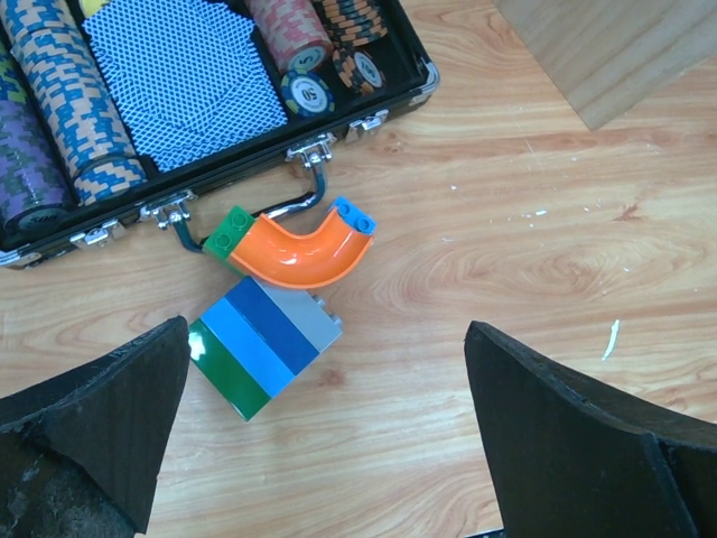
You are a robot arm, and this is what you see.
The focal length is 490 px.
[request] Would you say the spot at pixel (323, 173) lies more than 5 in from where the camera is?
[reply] yep
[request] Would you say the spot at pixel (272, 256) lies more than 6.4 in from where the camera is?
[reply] yep
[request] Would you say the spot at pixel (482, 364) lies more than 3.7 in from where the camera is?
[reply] yep
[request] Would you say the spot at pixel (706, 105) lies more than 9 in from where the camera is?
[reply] yep
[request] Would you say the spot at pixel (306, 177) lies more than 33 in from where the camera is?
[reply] nope
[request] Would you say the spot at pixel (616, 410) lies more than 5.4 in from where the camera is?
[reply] nope
